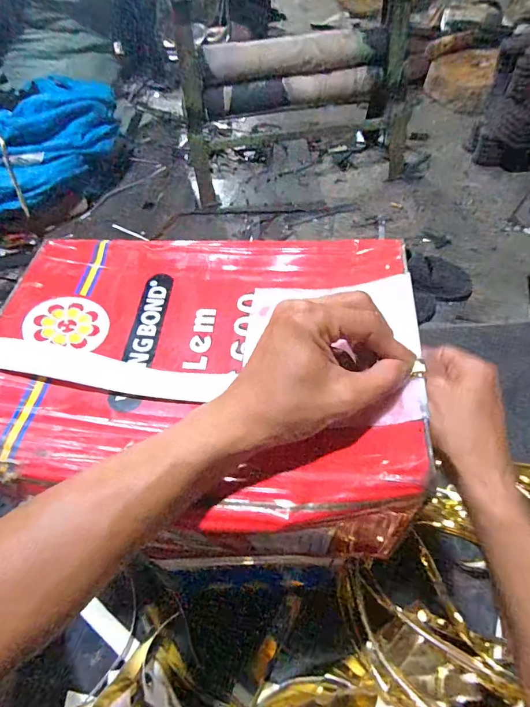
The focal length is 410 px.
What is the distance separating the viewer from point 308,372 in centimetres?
24.7

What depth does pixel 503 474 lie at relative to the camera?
0.277 meters

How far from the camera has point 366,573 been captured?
624 mm

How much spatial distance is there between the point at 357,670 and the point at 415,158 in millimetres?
1265

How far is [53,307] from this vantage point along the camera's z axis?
361 mm

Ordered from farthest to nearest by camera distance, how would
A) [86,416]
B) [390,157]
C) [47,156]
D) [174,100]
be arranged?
[174,100] → [390,157] → [47,156] → [86,416]

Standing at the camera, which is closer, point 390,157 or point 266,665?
point 266,665

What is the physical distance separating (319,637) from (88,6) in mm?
1730

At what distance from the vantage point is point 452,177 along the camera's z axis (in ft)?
3.954

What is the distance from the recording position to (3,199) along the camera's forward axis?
1.030 meters

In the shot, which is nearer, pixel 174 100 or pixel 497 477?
pixel 497 477

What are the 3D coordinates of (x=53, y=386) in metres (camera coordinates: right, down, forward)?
(-0.164, 0.025, 0.320)

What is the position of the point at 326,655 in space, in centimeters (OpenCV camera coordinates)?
(8.7, 42.7, 58.3)

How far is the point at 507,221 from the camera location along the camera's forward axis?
107.3 centimetres

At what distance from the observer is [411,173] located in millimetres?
1233

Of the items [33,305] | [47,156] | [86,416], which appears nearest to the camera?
[86,416]

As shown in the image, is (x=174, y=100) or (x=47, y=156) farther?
(x=174, y=100)

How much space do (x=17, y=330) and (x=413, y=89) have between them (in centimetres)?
166.1

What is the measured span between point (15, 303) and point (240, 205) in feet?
3.164

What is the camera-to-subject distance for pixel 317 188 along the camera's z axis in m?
1.283

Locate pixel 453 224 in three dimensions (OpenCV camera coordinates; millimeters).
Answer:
(505, -346, 1106)

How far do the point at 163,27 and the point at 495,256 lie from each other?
138.9 cm

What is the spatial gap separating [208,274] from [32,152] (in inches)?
36.07
